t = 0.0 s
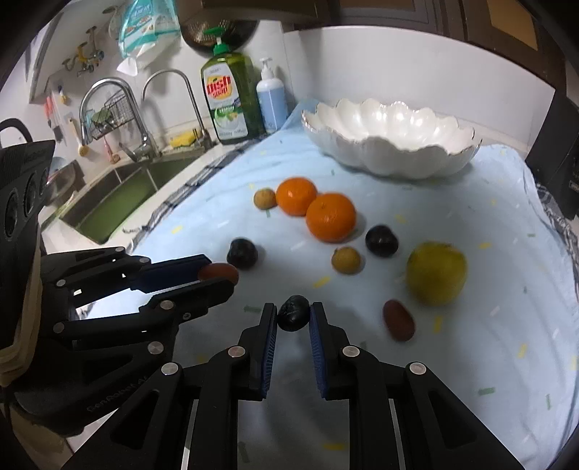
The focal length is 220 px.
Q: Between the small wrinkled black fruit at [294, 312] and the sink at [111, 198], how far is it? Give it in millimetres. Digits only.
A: 742
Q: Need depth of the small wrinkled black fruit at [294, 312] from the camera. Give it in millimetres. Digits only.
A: 116
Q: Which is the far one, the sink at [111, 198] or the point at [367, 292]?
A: sink at [111, 198]
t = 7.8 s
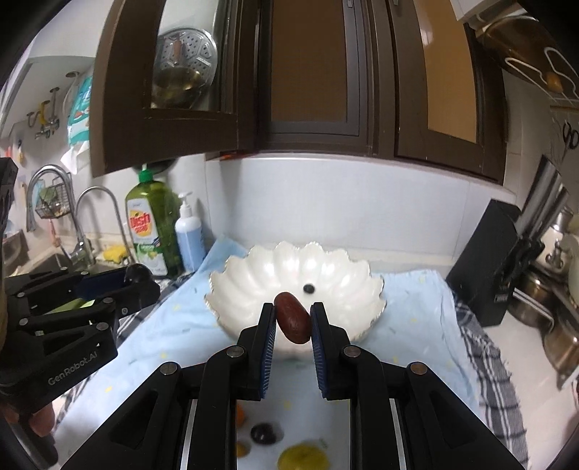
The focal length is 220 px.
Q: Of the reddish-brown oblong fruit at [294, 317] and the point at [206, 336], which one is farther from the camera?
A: point at [206, 336]
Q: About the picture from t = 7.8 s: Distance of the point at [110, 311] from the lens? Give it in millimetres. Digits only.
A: 92
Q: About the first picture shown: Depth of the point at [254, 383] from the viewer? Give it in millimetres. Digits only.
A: 66
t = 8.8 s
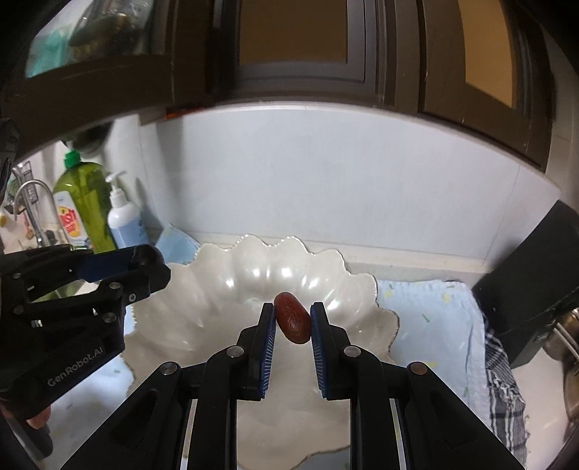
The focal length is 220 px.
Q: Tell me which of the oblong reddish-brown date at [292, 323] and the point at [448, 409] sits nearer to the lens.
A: point at [448, 409]
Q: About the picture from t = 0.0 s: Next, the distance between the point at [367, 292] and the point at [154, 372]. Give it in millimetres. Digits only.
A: 147
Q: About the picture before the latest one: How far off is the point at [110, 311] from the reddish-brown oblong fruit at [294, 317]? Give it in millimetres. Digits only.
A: 106
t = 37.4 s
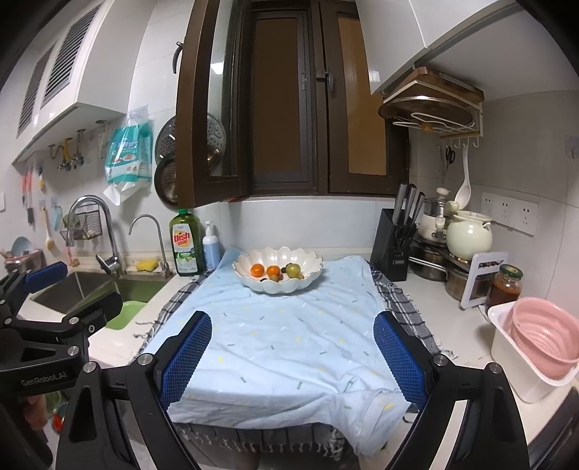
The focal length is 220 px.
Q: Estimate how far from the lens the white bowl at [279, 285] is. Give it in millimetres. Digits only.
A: 586
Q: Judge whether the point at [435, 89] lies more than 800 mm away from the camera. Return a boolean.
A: False
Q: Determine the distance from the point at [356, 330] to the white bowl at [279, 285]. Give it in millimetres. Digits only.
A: 234
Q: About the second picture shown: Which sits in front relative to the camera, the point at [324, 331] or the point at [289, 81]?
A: point at [324, 331]
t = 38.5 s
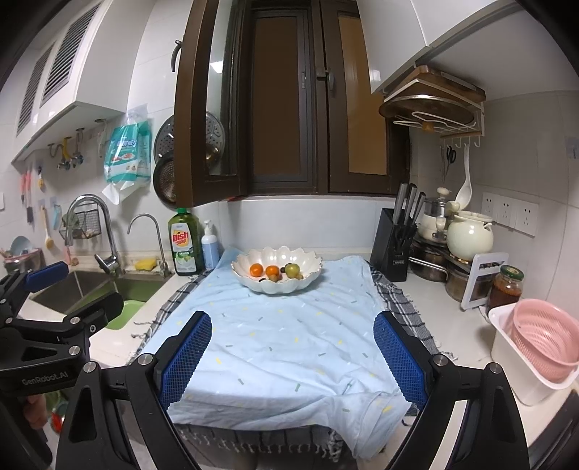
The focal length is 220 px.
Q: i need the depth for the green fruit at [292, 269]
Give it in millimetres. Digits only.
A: 703
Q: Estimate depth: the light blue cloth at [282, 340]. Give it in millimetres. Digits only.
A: 443
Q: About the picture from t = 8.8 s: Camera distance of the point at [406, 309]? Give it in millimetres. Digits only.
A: 279
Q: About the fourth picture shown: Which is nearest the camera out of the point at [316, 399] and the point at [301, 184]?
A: point at [316, 399]
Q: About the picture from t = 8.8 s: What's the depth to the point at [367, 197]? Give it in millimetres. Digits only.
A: 275
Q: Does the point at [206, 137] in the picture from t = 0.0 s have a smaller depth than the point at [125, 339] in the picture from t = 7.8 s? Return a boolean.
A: False
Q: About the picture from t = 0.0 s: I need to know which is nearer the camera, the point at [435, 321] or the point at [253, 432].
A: point at [253, 432]
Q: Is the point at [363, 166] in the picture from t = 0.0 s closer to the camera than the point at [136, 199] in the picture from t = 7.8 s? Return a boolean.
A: True
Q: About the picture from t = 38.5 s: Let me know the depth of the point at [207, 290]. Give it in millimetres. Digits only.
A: 638
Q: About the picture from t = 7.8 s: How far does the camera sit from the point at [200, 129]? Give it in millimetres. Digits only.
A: 296
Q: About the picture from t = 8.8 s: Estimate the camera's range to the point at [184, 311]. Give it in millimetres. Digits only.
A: 256
